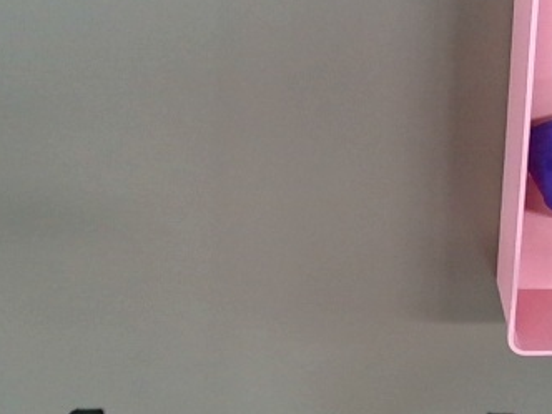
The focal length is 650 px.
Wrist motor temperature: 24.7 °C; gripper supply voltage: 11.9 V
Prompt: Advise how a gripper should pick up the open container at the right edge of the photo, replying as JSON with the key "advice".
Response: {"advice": "Pinch one of its thin side walls at the rim, lift slowly and keep it level."}

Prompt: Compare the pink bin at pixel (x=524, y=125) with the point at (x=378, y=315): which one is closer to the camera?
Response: pink bin at pixel (x=524, y=125)

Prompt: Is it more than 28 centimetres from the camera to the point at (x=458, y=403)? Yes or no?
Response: yes

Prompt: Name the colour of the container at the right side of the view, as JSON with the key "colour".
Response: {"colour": "pink"}

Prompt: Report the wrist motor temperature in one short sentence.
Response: The wrist motor temperature is 24.7 °C.

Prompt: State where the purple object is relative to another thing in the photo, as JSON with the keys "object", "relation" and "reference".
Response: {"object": "purple object", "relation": "in", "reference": "container"}

